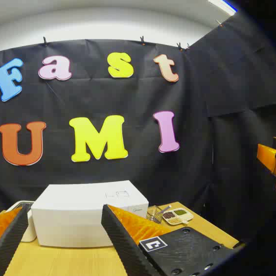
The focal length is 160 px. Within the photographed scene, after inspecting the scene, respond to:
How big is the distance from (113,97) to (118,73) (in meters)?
0.202

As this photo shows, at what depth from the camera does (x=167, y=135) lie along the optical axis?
99.2 centimetres

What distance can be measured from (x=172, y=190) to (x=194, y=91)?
0.781 metres

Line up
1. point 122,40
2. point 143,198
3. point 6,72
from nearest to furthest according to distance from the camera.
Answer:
1. point 143,198
2. point 6,72
3. point 122,40

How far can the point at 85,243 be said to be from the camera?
1.392 feet

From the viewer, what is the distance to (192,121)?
1.074 metres

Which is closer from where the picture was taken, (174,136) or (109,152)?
(109,152)

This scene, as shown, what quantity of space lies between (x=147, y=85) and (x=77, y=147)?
63.5cm

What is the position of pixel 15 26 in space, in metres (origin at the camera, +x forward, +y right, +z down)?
(0.772, -0.945, -1.253)

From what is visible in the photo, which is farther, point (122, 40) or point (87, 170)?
point (122, 40)

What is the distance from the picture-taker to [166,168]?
98.4 centimetres

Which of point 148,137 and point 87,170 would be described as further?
point 148,137

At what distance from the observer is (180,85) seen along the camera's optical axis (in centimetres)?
106.7

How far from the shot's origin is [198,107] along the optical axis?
42.83 inches

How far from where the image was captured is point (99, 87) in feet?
2.939

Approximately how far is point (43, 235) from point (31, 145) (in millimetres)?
582

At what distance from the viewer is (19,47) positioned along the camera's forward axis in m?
0.712

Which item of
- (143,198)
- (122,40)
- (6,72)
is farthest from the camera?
(122,40)

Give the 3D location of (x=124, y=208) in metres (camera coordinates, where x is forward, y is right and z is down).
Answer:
(0.450, -0.021, 0.245)

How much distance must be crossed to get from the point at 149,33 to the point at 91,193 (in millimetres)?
1453

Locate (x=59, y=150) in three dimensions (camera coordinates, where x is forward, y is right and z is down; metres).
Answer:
(0.786, -0.435, 0.082)

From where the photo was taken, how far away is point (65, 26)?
89.4 cm

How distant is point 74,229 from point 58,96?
2.629 feet
